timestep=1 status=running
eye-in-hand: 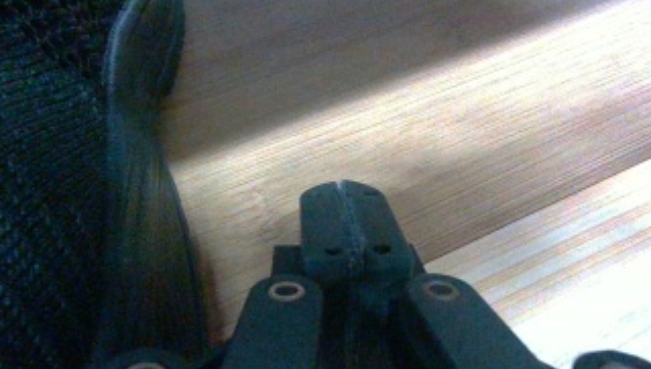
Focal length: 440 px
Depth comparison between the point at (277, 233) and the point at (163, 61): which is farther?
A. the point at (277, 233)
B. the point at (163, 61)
B
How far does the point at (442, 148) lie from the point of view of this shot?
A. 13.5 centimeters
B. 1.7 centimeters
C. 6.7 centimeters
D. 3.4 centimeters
A
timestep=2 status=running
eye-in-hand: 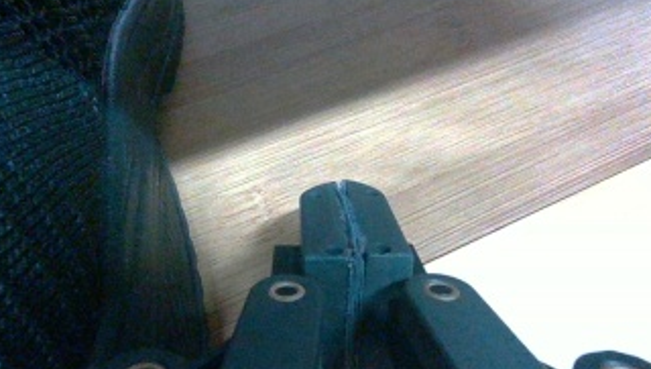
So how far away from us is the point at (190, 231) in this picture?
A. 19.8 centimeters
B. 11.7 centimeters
B
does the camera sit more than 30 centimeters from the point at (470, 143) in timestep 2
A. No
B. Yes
A
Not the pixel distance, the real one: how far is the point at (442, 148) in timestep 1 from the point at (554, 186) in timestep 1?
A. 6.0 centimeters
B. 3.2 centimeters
B
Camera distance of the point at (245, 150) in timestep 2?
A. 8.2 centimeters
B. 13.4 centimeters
B
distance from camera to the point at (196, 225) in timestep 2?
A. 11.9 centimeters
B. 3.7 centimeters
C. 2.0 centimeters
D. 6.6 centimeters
A
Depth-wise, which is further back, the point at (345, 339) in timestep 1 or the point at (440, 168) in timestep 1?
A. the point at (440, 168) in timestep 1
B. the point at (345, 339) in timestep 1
A
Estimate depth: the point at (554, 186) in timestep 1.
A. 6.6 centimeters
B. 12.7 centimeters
B
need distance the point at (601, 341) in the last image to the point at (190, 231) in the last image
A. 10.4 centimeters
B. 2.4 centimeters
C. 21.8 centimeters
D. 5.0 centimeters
A
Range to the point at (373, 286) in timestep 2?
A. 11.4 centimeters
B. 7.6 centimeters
B
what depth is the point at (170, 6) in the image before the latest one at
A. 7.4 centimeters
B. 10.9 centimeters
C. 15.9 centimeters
C
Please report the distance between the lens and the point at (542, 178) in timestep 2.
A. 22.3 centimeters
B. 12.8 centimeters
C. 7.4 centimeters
B
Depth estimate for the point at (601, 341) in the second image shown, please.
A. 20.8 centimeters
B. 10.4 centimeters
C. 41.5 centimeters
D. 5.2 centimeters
B
